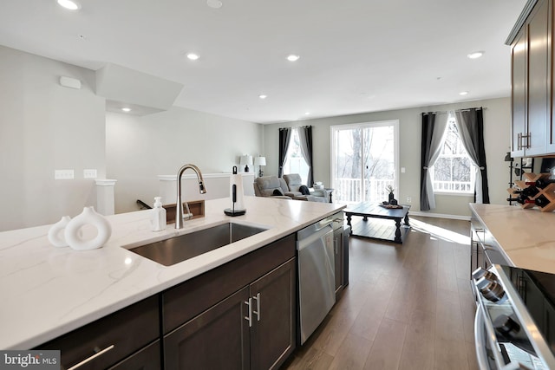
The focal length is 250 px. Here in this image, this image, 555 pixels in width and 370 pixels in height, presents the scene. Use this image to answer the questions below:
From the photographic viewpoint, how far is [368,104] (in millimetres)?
5645

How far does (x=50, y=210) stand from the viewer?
133 inches

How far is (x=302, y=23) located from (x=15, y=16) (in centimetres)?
278

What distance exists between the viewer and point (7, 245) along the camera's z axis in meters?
1.17

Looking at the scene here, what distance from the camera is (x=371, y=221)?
5.50 m

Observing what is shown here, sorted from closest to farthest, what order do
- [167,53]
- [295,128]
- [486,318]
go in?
[486,318], [167,53], [295,128]

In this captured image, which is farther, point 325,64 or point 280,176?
point 280,176

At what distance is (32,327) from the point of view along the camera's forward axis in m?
0.58

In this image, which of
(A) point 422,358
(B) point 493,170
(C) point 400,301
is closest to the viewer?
(A) point 422,358

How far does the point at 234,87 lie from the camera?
4434mm

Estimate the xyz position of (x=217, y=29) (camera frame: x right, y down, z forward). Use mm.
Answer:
(-632, -1629, 2572)

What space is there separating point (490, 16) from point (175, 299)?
3493mm

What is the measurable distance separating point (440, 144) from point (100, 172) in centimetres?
688

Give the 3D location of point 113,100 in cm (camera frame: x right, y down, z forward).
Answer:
(-265, -136, 396)

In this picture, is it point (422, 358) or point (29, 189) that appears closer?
point (422, 358)

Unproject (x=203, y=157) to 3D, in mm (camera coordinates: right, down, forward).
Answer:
(-1992, -746, 6586)

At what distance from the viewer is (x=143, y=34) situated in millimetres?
2645

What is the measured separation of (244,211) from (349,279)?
1619 millimetres

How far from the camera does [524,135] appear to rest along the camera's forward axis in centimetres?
192

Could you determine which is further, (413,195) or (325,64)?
(413,195)

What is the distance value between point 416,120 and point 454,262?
4.00m

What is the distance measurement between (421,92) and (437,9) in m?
2.81

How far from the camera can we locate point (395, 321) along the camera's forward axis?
202 centimetres
